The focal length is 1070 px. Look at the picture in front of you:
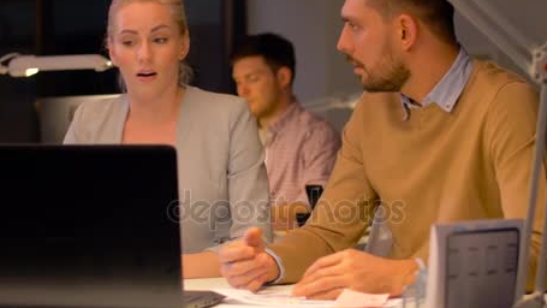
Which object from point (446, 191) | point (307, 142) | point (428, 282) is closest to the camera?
point (428, 282)

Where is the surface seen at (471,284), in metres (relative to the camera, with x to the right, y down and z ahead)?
(0.32, 0.21, 1.70)

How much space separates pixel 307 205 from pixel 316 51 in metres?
2.54

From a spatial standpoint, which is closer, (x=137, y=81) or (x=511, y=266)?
(x=511, y=266)

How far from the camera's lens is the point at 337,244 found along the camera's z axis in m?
2.55

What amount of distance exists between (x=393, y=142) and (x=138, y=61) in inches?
25.8

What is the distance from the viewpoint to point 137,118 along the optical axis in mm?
2714

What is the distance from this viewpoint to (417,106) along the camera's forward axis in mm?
2495

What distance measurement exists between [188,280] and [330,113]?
4202 millimetres

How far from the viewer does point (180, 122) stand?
266 centimetres

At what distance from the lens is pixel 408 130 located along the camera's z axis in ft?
8.12

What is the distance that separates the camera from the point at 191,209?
2.64m

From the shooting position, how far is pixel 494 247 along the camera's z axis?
68.2 inches

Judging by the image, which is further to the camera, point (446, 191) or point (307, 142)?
point (307, 142)

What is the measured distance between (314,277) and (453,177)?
0.51 m

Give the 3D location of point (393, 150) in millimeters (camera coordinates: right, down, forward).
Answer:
(281, -7, 2493)

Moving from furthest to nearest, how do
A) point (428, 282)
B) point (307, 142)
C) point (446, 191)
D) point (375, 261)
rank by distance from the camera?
point (307, 142)
point (446, 191)
point (375, 261)
point (428, 282)

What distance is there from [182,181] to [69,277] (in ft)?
2.88

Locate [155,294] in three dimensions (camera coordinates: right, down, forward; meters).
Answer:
(-0.19, 0.23, 1.74)

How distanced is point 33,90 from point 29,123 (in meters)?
0.19

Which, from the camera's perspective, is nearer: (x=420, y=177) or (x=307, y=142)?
(x=420, y=177)

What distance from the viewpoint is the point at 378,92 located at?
2542mm

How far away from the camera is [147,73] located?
263cm
